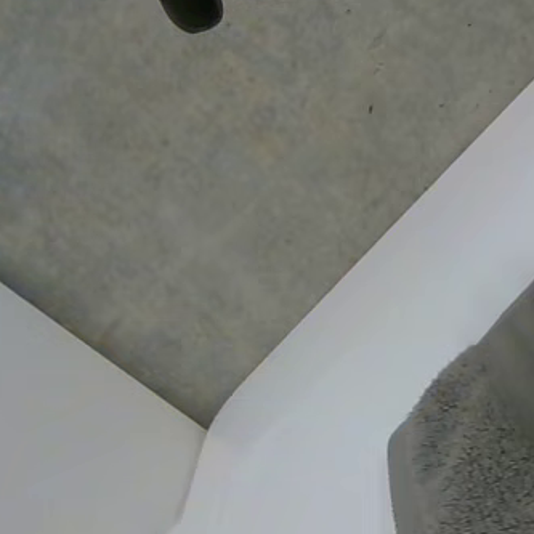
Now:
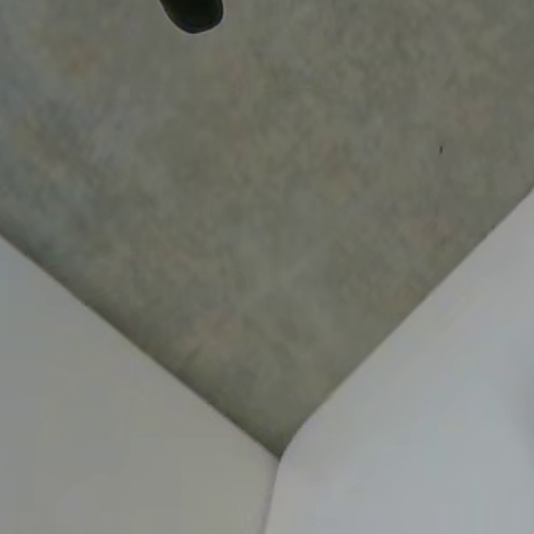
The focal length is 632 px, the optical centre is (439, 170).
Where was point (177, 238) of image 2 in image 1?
[92, 204]
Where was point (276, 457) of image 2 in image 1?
[203, 428]
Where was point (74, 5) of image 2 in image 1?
out of view
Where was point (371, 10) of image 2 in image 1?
out of view
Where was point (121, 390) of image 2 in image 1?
[30, 363]
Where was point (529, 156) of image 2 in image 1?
[462, 116]
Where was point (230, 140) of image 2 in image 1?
[146, 100]
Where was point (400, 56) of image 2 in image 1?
[325, 12]
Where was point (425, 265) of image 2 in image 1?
[356, 229]
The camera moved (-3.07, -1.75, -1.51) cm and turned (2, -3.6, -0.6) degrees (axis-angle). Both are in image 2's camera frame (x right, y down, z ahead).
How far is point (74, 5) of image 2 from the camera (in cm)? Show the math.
In image 1: out of view, so can't triangulate
Estimated depth ≈ 58.9 cm
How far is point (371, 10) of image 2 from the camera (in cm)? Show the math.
In image 1: out of view, so can't triangulate
Estimated depth ≈ 62.5 cm
